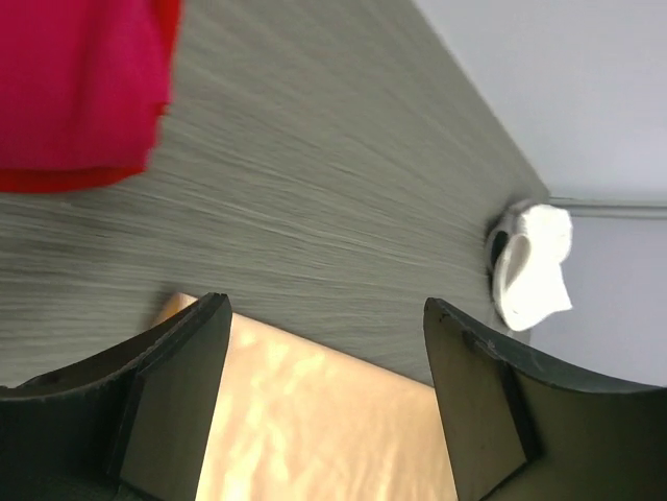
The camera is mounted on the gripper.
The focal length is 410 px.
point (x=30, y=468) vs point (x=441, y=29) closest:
point (x=30, y=468)
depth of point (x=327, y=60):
260 millimetres
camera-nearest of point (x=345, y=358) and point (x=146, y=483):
point (x=146, y=483)
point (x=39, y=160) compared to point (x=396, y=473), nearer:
point (x=39, y=160)
